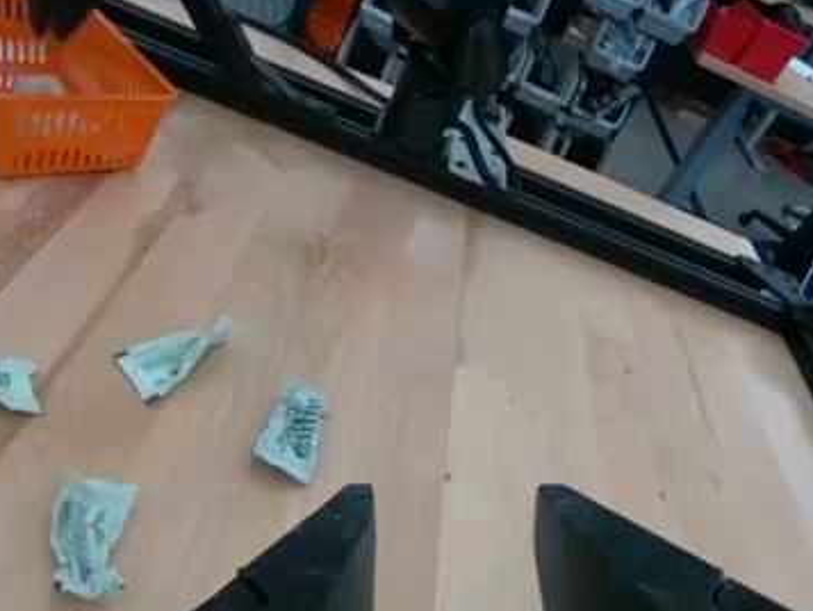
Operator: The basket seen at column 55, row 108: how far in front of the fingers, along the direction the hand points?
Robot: Approx. 326 mm.
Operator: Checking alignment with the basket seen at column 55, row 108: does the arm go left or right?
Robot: Hmm, left.
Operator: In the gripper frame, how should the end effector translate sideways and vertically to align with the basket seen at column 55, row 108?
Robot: It's 188 mm to the left and 59 mm up.
